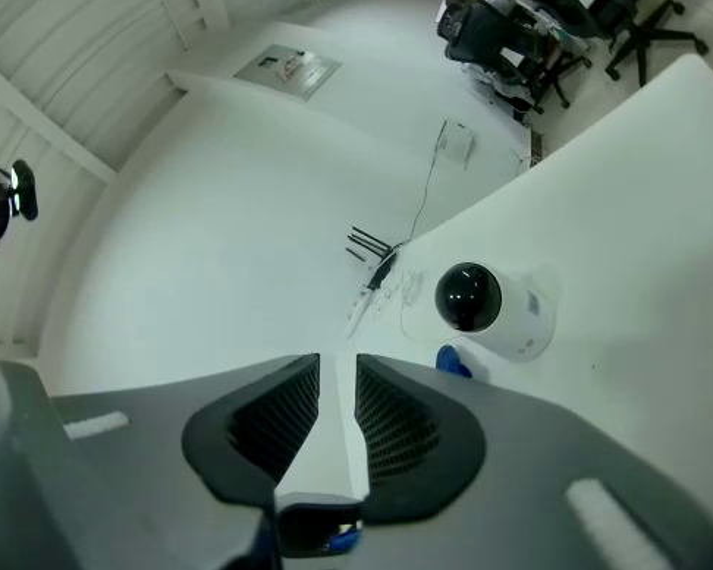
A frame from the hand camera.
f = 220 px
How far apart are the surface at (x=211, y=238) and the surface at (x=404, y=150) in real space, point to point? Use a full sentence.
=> The 3D distance between the surface at (x=211, y=238) and the surface at (x=404, y=150) comes to 1138 millimeters.
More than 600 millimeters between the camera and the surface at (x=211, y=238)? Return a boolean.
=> True
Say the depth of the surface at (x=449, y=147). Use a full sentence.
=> The depth of the surface at (x=449, y=147) is 1058 millimeters.
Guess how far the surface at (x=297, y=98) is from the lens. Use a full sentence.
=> The estimated depth of the surface at (x=297, y=98) from the camera is 952 millimeters.
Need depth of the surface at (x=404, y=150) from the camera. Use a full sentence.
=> The depth of the surface at (x=404, y=150) is 1029 millimeters.
